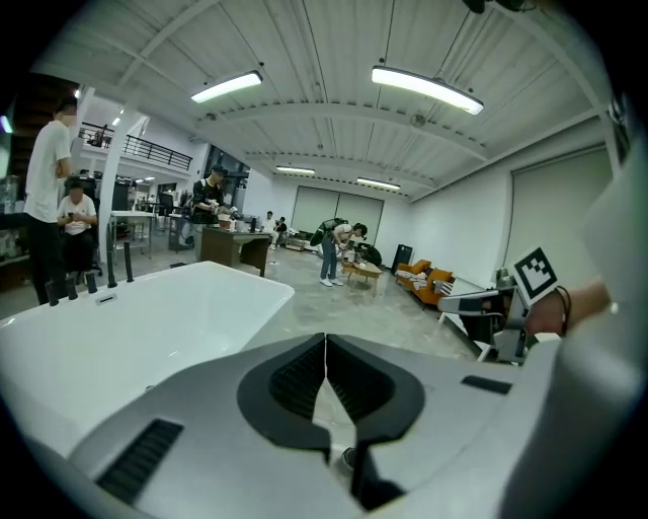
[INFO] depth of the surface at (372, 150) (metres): 2.93
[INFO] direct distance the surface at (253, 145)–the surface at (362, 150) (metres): 2.95
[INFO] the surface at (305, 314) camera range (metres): 1.68
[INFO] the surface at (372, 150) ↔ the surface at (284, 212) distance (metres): 3.17
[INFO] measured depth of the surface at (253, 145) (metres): 3.46
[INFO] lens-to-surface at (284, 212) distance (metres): 4.82
